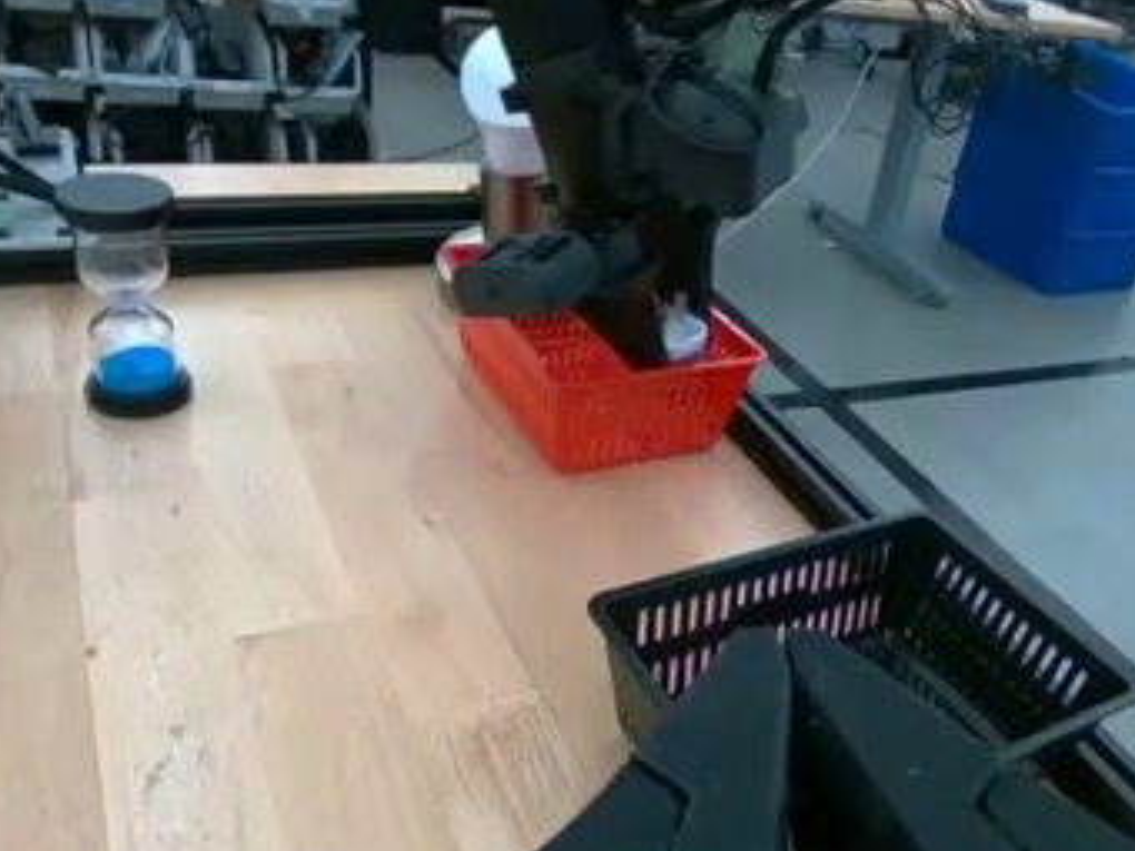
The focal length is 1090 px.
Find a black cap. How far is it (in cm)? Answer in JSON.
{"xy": [115, 201], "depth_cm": 45.0}
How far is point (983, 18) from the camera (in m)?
2.57
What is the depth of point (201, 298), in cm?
59.2
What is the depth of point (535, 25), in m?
0.42
